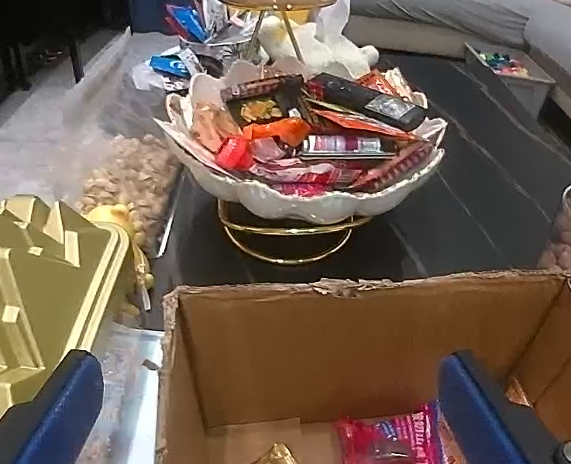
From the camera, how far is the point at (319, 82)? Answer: About 21.0 inches
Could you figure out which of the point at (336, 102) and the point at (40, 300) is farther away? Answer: The point at (336, 102)
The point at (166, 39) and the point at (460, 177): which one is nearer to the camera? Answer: The point at (460, 177)
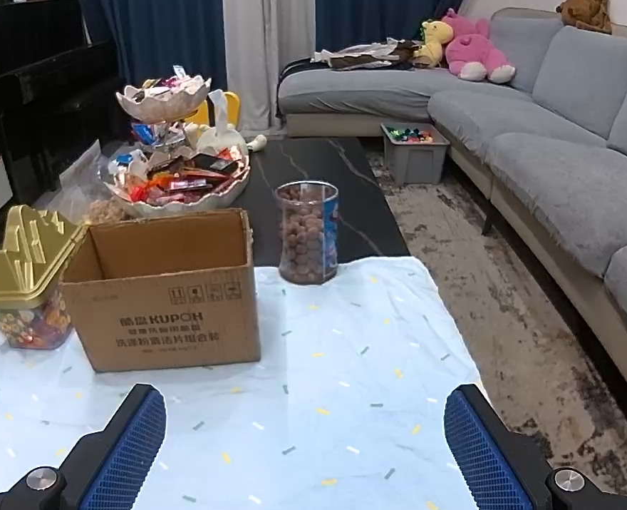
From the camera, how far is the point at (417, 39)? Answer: About 104.7 inches
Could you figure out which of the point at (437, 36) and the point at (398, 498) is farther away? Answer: The point at (437, 36)
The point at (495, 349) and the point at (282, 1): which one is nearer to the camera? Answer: The point at (495, 349)
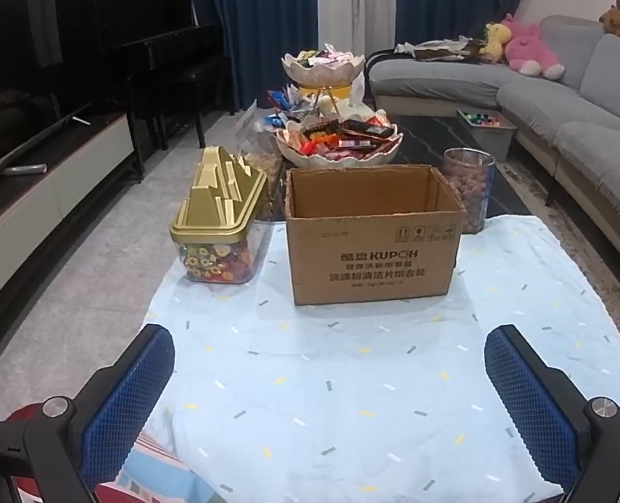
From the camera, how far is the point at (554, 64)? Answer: About 73.2 inches
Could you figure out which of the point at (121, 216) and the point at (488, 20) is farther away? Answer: The point at (488, 20)
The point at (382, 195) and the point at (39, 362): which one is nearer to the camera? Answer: The point at (382, 195)
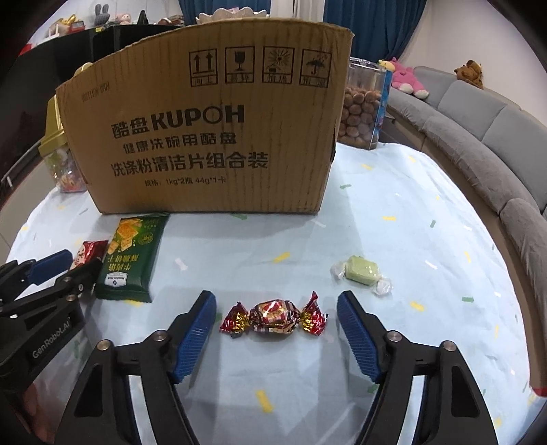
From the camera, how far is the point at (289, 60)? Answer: About 3.4 inches
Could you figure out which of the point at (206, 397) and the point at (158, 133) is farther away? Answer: The point at (158, 133)
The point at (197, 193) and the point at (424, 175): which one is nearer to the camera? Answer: The point at (197, 193)
